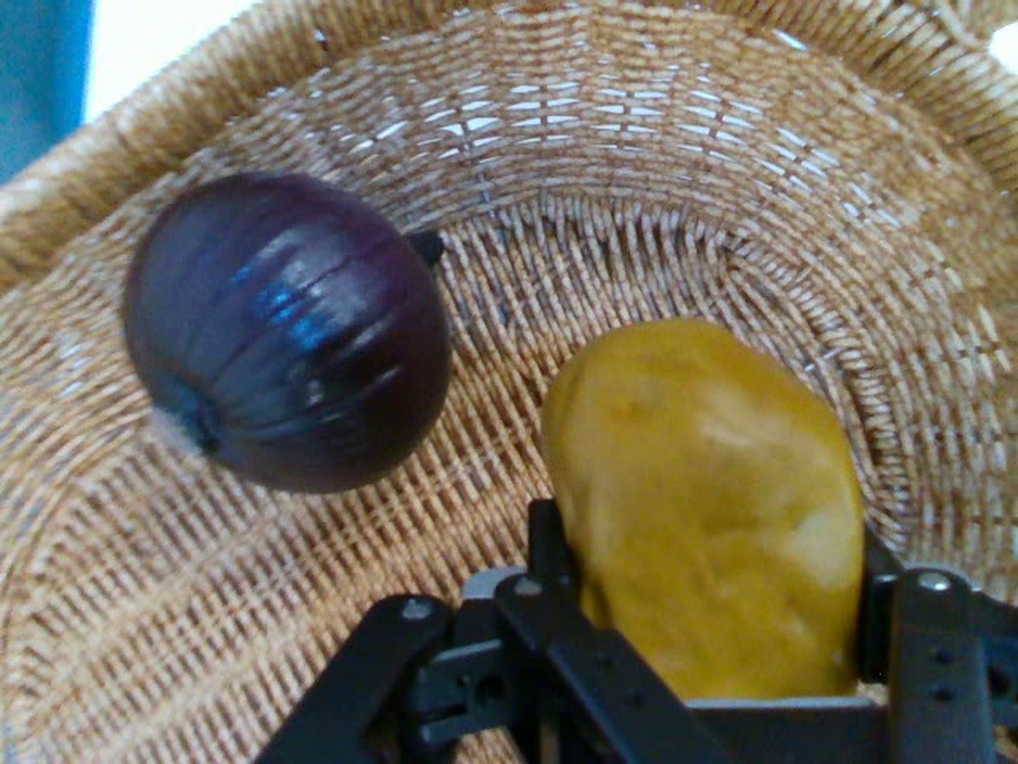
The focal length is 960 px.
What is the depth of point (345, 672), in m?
0.119
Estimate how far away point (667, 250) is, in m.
0.265
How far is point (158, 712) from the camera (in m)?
0.281
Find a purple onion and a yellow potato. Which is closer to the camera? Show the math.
Purple onion: at (288, 355), depth ≈ 19.2 cm
Yellow potato: at (700, 502), depth ≈ 14.7 cm
Depths: 14.7 < 19.2
Closer: yellow potato
